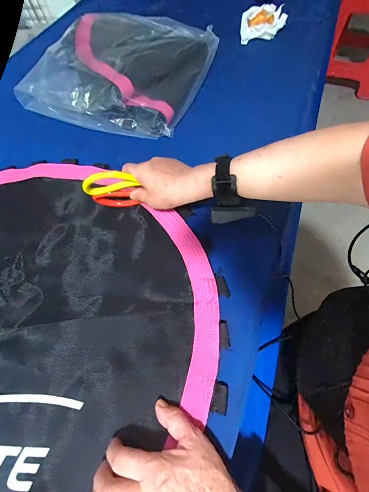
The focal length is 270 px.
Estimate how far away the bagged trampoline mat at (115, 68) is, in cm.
69.7
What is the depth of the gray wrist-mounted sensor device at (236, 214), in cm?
41.5
